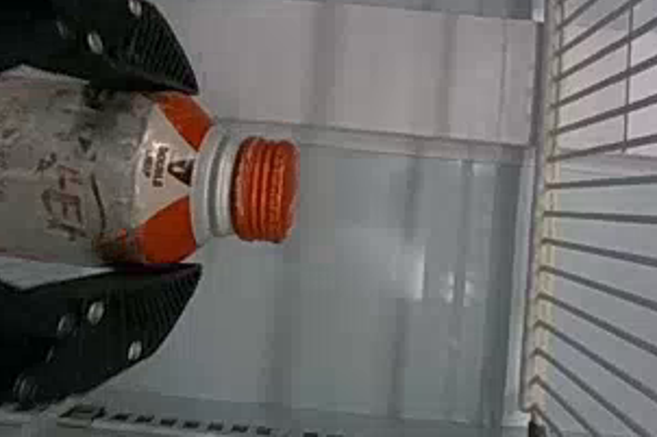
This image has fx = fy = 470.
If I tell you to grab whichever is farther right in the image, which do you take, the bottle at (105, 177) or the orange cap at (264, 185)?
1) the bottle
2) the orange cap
2
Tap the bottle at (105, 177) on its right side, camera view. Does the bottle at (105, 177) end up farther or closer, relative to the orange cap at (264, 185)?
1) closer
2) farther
2
